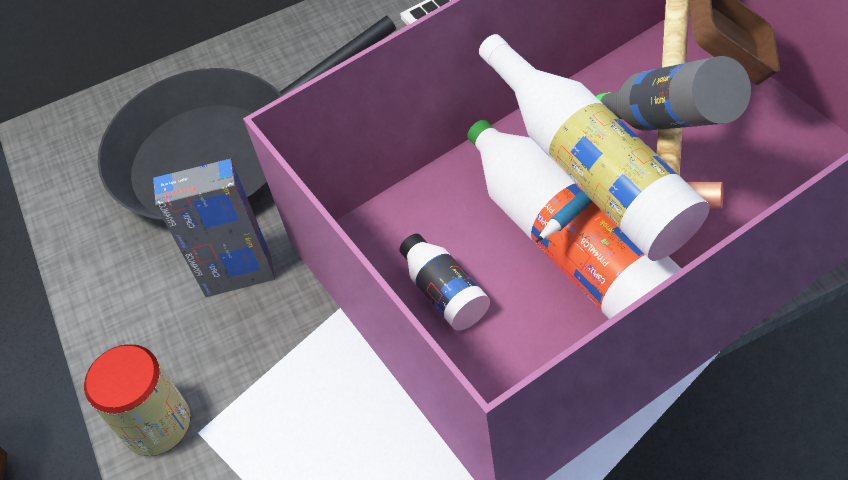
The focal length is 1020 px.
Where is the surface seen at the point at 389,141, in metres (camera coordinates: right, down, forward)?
(-0.039, -0.111, 1.154)

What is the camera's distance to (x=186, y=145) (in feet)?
4.221

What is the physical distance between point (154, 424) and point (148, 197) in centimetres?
34.4

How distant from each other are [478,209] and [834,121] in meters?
0.429

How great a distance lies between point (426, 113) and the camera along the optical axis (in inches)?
45.68

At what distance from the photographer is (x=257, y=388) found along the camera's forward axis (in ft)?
3.545

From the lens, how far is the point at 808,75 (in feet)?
3.895

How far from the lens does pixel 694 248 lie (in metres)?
1.117

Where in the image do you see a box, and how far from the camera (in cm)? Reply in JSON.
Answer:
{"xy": [214, 227], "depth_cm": 106.0}

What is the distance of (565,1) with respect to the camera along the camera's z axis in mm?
1175

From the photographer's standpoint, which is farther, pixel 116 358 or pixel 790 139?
pixel 790 139

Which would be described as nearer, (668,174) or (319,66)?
(668,174)

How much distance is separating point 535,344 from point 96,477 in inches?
50.77

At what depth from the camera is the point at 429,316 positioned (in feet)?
3.624

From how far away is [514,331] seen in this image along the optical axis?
1082mm

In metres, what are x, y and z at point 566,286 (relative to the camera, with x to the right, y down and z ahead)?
(0.155, 0.050, 1.107)

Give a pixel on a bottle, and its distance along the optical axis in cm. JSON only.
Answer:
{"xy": [579, 242], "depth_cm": 104.3}

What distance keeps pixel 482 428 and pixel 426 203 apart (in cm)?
41.0

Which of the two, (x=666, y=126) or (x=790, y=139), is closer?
(x=666, y=126)
